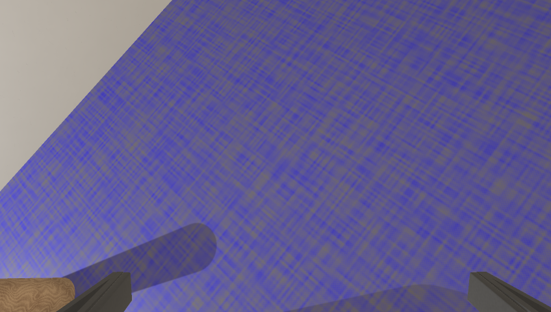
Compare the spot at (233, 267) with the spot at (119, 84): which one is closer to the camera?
spot at (233, 267)
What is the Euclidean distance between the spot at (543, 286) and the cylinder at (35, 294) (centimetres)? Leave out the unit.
38.7
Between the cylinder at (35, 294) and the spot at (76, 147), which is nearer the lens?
cylinder at (35, 294)
